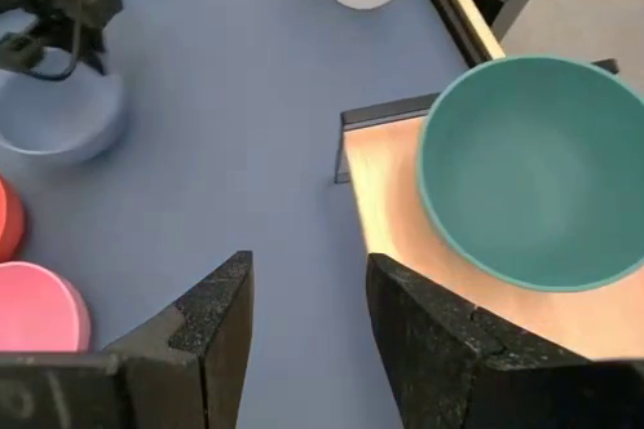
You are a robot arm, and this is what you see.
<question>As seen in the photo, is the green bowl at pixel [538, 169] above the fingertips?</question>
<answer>Yes.</answer>
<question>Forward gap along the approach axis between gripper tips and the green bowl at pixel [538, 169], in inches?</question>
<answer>Approximately 7.1 in.</answer>
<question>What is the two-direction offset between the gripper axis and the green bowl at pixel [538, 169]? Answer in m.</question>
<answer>Move 0.175 m to the right and 0.027 m down.</answer>
